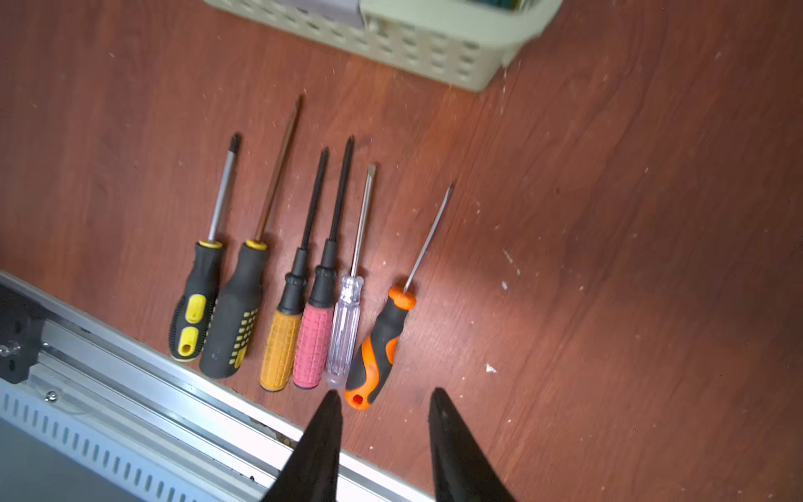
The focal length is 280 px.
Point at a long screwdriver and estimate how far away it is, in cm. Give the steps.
Position in the image: (372, 364)
Endpoints: (353, 407), (453, 189)
Size in pixels = √((453 - 353)² + (407 - 189)²) = 240 px
Physical size ≈ 14.9 cm
Depth = focal length × physical size / size in pixels = 280 × 14.9 / 240 = 17.4 cm
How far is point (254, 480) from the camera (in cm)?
23.4
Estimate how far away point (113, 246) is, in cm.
22.4
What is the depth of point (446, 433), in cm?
7.4
